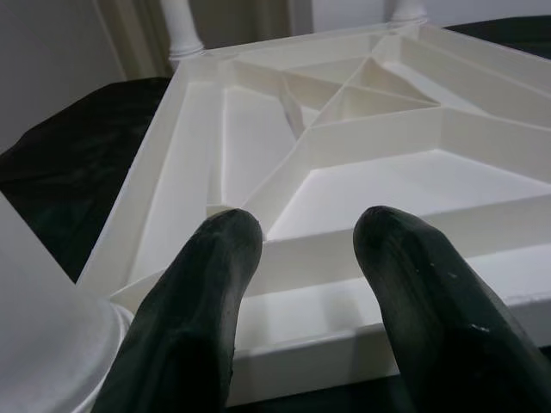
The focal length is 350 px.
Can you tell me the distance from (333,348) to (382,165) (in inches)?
6.25

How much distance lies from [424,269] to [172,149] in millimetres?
238

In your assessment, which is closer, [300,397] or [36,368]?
[36,368]

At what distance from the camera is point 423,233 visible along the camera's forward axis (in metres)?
0.07

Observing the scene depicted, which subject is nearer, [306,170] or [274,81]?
[306,170]

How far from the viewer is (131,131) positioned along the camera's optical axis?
1.081ft

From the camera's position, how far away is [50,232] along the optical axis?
20.4cm

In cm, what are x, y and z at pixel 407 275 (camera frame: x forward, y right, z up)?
(6.9, 2.6, -1.4)

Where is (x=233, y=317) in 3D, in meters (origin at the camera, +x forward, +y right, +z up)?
(0.075, -0.009, -0.024)

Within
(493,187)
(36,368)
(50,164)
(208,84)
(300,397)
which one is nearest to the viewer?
(36,368)

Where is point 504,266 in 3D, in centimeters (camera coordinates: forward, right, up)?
(14.4, 9.4, -2.6)

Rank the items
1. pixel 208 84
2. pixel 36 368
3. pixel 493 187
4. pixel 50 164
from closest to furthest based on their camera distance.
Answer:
1. pixel 36 368
2. pixel 493 187
3. pixel 50 164
4. pixel 208 84

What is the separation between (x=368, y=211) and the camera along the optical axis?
0.327 ft

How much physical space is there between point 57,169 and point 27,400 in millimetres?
244

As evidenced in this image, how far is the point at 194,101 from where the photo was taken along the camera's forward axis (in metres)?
0.35

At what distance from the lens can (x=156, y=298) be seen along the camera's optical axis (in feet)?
0.21

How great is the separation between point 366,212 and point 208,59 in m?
0.38

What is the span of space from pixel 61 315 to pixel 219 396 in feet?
0.17

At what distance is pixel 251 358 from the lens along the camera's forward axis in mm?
99

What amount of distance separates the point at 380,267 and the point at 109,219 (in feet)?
0.41

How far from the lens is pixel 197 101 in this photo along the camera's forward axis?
0.35 metres

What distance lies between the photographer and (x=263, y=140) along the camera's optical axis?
27.0cm

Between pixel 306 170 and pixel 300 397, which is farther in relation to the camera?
pixel 306 170
